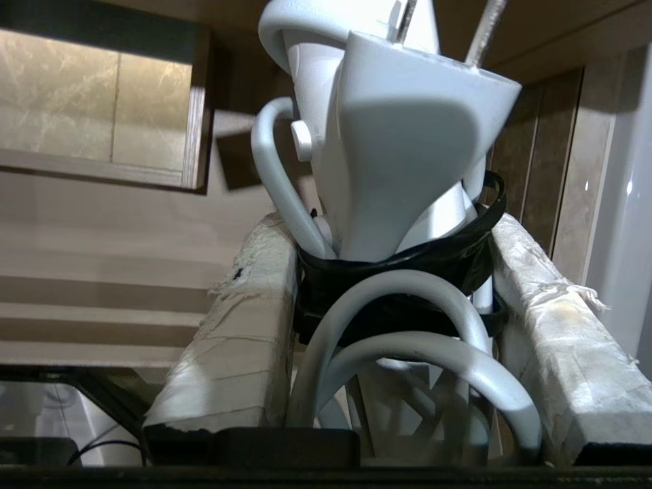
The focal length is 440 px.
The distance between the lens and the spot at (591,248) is 42.2 centimetres.
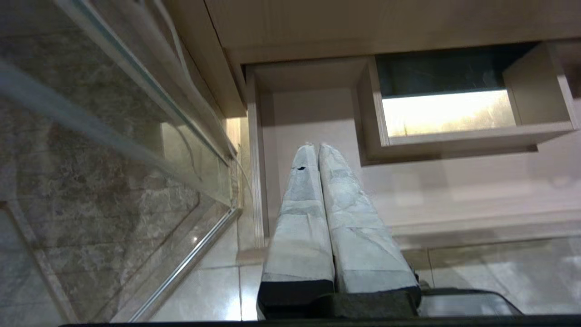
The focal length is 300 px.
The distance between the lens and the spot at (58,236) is 89.0 centimetres.
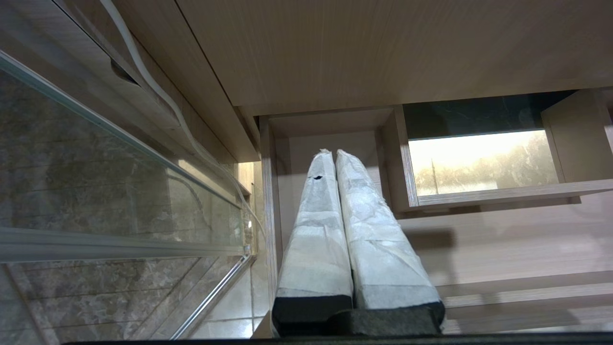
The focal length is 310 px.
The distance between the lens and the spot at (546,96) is 72.9 centimetres.
